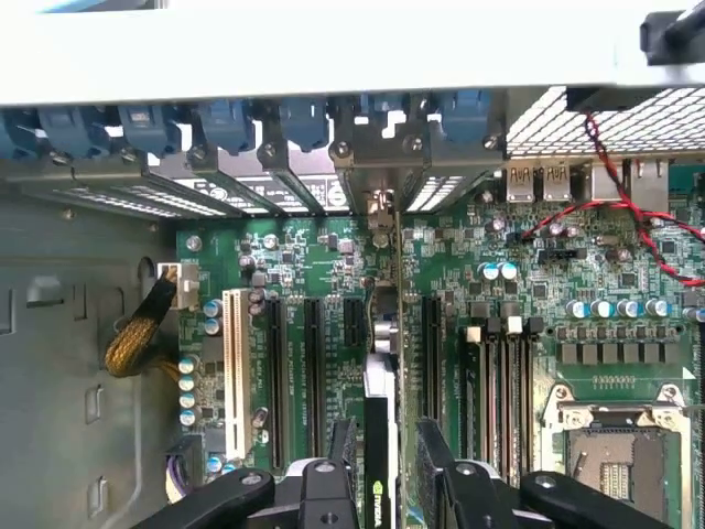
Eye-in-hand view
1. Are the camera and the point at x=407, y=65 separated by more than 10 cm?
no
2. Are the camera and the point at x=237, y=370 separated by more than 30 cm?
no
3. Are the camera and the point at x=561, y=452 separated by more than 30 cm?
no
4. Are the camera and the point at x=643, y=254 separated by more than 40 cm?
no
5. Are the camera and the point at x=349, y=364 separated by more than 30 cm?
no
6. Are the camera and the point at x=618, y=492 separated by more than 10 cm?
yes
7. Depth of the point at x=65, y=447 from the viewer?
15.8 cm
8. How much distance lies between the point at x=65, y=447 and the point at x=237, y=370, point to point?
8.0 cm
